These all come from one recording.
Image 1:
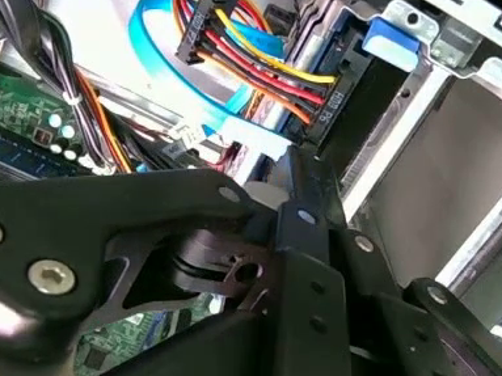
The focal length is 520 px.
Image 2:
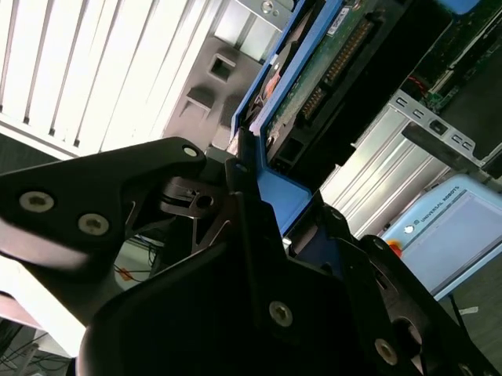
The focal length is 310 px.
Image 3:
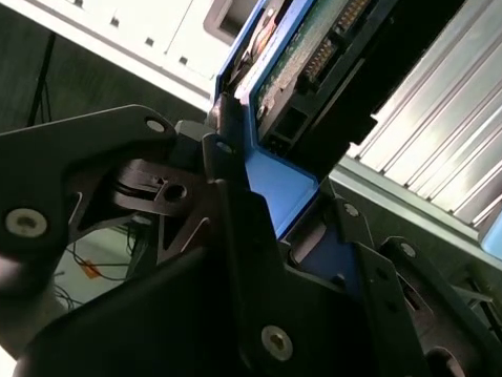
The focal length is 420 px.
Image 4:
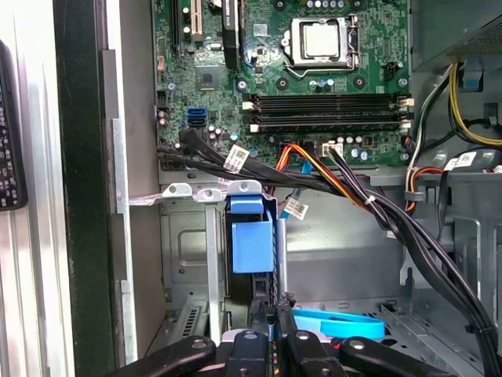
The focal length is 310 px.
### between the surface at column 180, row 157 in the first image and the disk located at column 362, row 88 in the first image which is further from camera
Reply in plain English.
That's the surface at column 180, row 157 in the first image.

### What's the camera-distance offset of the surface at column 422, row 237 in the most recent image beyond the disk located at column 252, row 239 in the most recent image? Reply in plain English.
7.2 centimeters farther.

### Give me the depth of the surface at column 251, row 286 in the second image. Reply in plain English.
The surface at column 251, row 286 in the second image sits about 7.0 centimeters away.

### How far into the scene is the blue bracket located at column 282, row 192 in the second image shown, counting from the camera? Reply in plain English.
13.1 centimeters, roughly.

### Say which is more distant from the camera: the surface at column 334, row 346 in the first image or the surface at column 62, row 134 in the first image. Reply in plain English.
The surface at column 62, row 134 in the first image sits farther back.

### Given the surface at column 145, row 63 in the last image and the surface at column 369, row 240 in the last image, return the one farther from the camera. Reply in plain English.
My answer is the surface at column 369, row 240 in the last image.

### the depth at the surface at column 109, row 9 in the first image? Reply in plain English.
That's 31.0 centimeters.

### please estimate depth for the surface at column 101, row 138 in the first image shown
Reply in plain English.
Somewhere near 27.2 centimeters.

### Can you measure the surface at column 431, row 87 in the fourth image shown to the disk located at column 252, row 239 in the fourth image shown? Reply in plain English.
Roughly 27.0 centimeters in a straight line.

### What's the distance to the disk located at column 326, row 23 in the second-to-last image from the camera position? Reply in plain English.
The depth is 11.9 centimeters.

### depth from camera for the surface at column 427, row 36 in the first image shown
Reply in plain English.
Somewhere near 15.5 centimeters.

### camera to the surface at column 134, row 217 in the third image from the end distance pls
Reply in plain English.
9.5 centimeters or so.

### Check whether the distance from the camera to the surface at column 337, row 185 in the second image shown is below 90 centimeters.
yes

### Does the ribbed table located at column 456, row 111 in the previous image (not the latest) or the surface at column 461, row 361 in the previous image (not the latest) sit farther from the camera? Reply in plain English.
The ribbed table located at column 456, row 111 in the previous image (not the latest), by depth.

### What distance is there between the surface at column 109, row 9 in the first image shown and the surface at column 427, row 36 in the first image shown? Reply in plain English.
I'd say 21.4 centimeters.

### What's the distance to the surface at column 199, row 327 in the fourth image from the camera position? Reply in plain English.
Its depth is about 25.8 centimeters.

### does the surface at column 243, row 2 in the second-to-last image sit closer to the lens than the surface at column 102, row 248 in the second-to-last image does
yes

